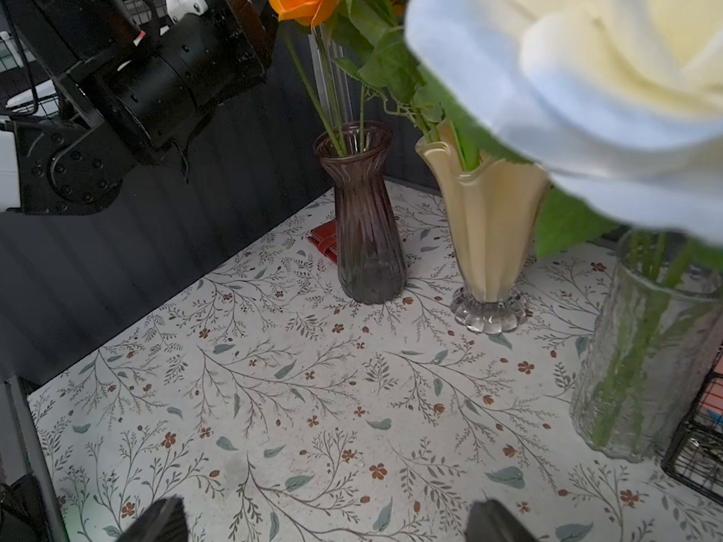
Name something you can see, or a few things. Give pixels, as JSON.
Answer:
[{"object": "clear glass vase", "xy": [655, 361]}]

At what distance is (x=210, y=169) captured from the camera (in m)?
0.720

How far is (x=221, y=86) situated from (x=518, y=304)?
407 mm

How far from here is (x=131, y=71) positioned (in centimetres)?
28.6

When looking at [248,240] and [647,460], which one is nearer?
[647,460]

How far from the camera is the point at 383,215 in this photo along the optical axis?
0.510m

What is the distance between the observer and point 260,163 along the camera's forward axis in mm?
790

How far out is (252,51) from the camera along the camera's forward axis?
1.071ft

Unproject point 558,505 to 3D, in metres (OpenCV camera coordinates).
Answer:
(0.171, 0.193, 0.361)

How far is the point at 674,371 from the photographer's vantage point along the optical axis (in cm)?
30.5

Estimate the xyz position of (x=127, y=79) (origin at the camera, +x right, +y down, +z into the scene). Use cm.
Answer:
(-17.0, -12.9, 28.4)

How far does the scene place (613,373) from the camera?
33.7cm

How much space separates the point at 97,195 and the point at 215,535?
31.3cm

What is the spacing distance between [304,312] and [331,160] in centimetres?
22.8

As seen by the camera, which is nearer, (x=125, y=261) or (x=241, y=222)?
(x=125, y=261)

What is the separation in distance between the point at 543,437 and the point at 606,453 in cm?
5.2

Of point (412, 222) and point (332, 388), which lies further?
point (412, 222)

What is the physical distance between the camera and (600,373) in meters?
0.351
